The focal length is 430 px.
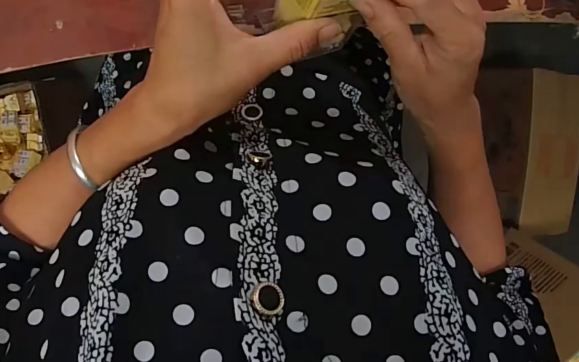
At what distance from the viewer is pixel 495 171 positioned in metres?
0.989

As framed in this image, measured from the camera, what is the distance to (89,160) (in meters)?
0.269

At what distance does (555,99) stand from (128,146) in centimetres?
101.4

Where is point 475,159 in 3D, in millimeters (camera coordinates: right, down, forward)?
(146, -13, 309)

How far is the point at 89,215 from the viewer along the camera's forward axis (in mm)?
231

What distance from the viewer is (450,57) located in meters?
0.228

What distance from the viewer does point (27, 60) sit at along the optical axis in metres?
0.336

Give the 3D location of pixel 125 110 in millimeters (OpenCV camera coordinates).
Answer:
(-107, -45, 259)

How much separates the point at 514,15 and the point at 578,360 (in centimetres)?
78.1

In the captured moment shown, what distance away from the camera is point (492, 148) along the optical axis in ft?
3.268

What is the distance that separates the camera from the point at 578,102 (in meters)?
0.908

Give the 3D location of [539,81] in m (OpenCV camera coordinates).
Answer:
(0.610, -0.217, 0.875)

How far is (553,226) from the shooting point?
0.987 m

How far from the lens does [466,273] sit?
246 millimetres
